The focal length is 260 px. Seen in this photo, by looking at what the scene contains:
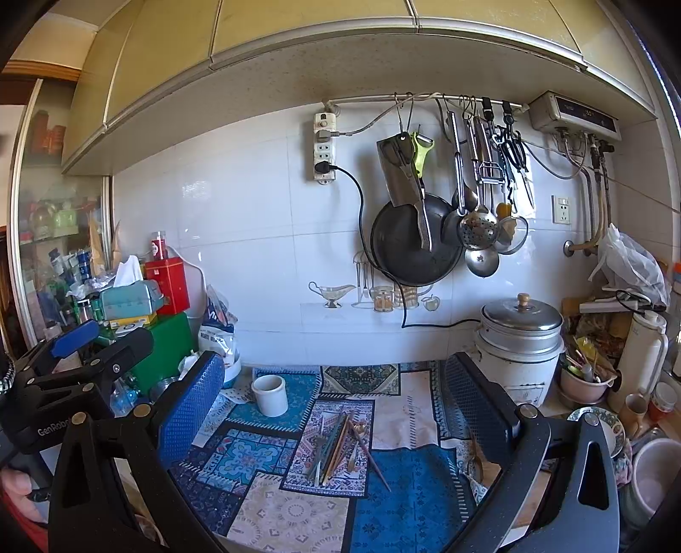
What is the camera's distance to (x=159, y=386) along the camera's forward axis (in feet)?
2.015

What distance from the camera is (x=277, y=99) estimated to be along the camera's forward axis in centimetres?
57.1

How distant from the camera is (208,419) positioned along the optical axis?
24.01 inches

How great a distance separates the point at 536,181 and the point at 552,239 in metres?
0.185

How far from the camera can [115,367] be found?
0.102m

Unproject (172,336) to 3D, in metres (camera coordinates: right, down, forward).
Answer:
(-0.520, 0.178, 0.724)

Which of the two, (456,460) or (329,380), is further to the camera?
(329,380)

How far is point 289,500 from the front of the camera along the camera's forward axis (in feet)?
1.216

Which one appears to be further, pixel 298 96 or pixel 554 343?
pixel 298 96

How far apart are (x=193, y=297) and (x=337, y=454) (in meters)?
0.700

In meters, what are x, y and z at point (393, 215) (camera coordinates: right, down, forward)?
(0.144, -0.157, 0.600)

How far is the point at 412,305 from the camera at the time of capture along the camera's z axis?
28.25 inches

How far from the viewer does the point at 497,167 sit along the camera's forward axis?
49.5 centimetres

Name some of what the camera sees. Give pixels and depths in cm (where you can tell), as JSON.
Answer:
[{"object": "wall rail", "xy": [363, 99], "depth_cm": 56.5}, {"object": "white ceramic cup", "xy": [269, 394], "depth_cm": 62.0}, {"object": "patterned blue cloth", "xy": [409, 502]}, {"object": "rice cooker", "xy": [522, 340], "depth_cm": 45.1}]

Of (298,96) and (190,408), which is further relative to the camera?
(298,96)

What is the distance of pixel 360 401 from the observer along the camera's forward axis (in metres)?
0.693

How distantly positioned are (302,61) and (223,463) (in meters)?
0.896

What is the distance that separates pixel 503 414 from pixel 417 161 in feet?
1.973
